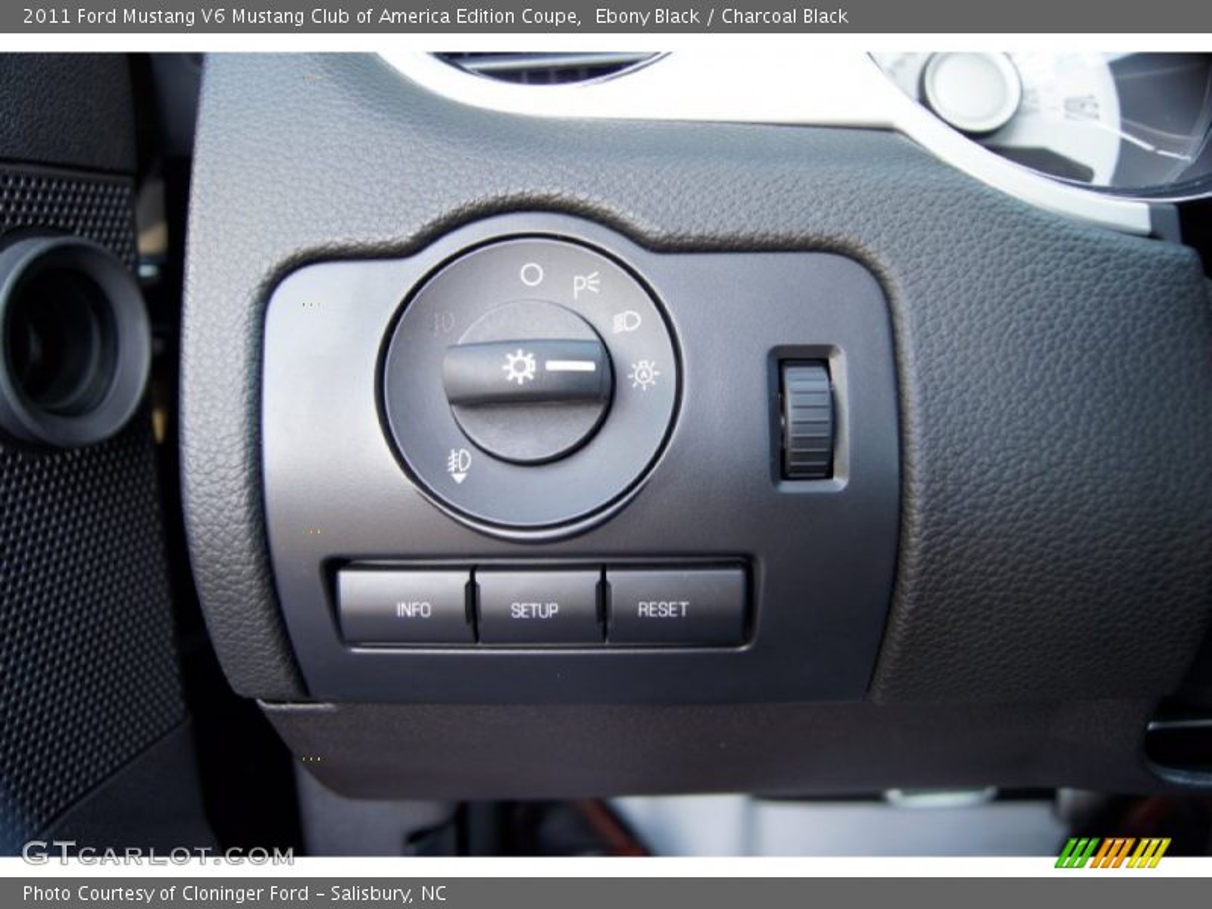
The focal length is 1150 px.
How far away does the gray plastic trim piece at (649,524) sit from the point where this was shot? Roughly 258 mm.
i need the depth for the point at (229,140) Roughly 267 mm.
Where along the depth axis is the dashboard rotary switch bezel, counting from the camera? Roughly 249 mm.
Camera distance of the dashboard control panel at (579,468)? Roughly 258 mm.
